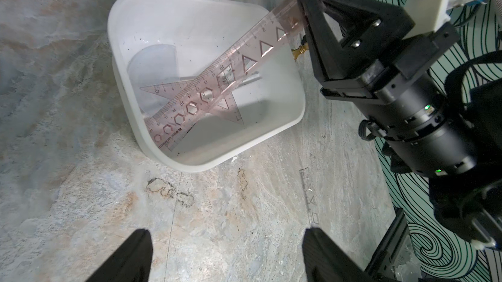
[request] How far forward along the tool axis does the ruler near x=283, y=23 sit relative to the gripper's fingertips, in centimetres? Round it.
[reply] 16 centimetres.
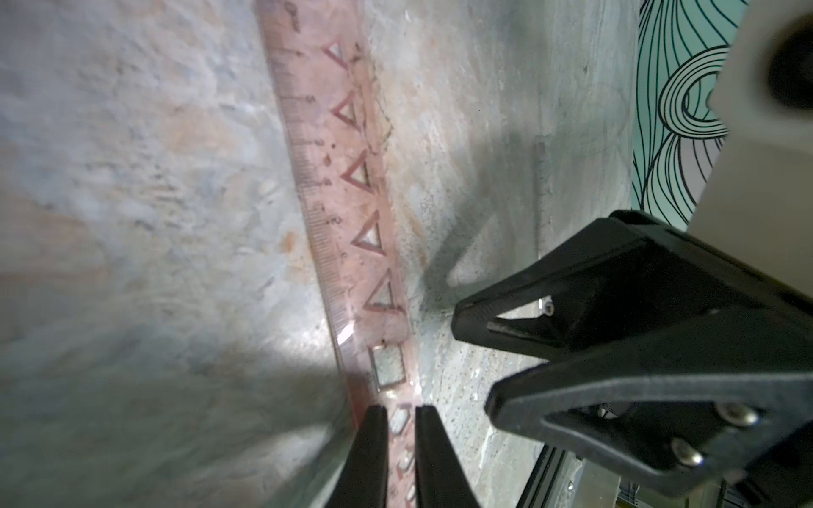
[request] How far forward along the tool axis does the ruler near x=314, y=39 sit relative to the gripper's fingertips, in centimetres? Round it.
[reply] 3 centimetres.
